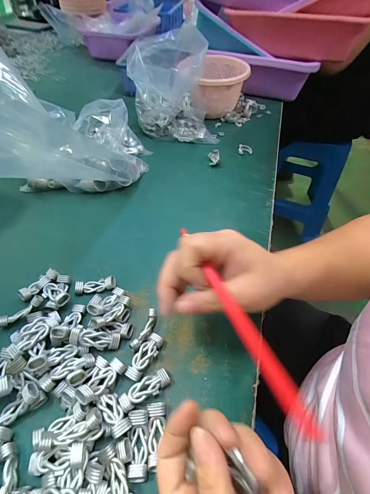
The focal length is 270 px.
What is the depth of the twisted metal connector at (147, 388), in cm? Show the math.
Endpoints: (119, 404), (168, 375)
Real span ≈ 5.1 cm
Span in the image = √((168 − 119)² + (404 − 375)²) = 57 px
Distance = focal length × real span ÷ span in the image = 270 × 5.1 ÷ 57 = 24.2 cm
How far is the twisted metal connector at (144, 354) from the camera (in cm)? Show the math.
Endpoints: (160, 335), (129, 379)
Real span ≈ 5.1 cm
Span in the image = √((160 − 129)² + (379 − 335)²) = 54 px
Distance = focal length × real span ÷ span in the image = 270 × 5.1 ÷ 54 = 25.5 cm
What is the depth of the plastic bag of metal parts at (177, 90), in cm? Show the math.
Endpoints: (184, 23), (184, 142)
Real span ≈ 21.7 cm
Span in the image = 142 − 23 = 119 px
Distance = focal length × real span ÷ span in the image = 270 × 21.7 ÷ 119 = 49.2 cm
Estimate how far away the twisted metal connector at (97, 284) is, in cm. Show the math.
Endpoints: (74, 289), (116, 282)
Real span ≈ 4.8 cm
Span in the image = √((116 − 74)² + (289 − 282)²) = 43 px
Distance = focal length × real span ÷ span in the image = 270 × 4.8 ÷ 43 = 30.1 cm
